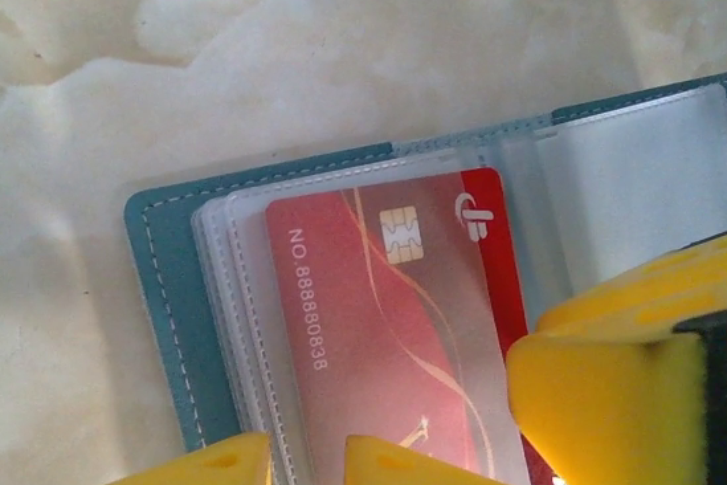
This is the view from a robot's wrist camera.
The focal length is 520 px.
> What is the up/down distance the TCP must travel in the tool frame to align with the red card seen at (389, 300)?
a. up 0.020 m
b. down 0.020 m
a
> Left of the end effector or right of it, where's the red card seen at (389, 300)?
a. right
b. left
a
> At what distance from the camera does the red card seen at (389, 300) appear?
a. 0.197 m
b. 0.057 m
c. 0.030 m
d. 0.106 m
d
